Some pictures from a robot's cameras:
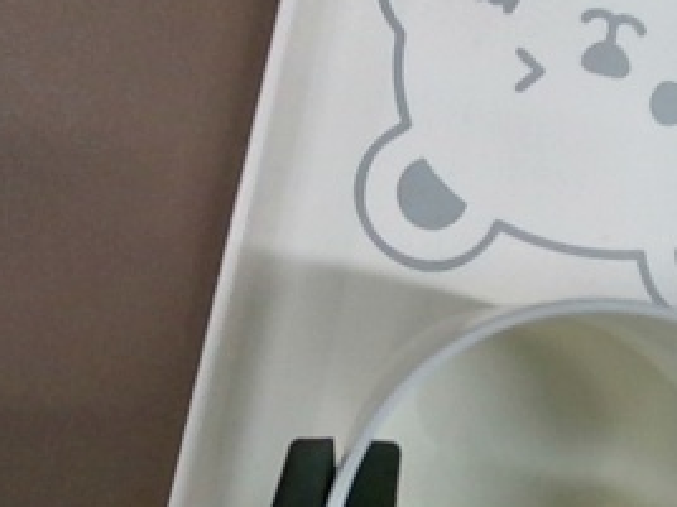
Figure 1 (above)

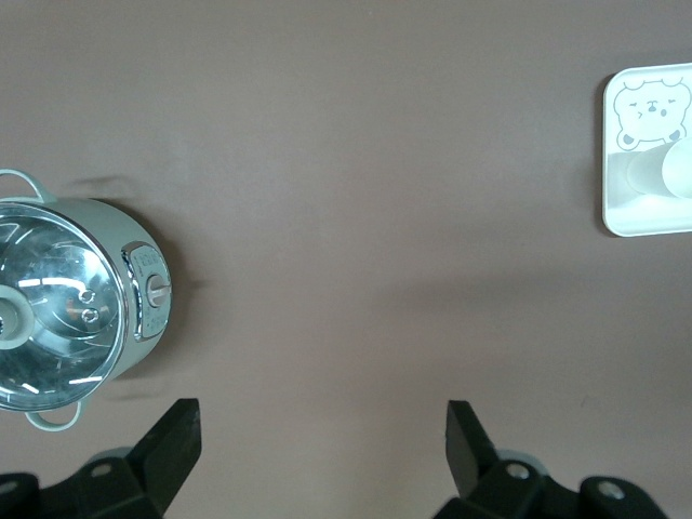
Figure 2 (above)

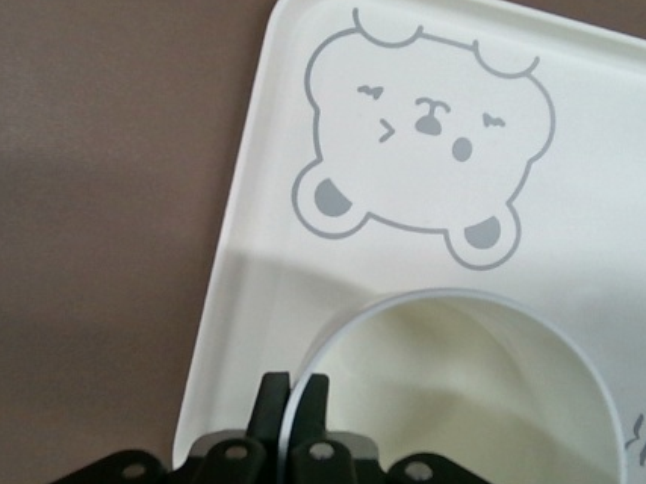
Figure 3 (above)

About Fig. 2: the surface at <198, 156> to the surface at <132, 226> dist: 127 mm
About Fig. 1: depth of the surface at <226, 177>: 207 mm
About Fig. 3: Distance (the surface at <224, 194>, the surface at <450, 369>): 105 mm
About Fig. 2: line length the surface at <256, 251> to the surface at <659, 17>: 616 mm
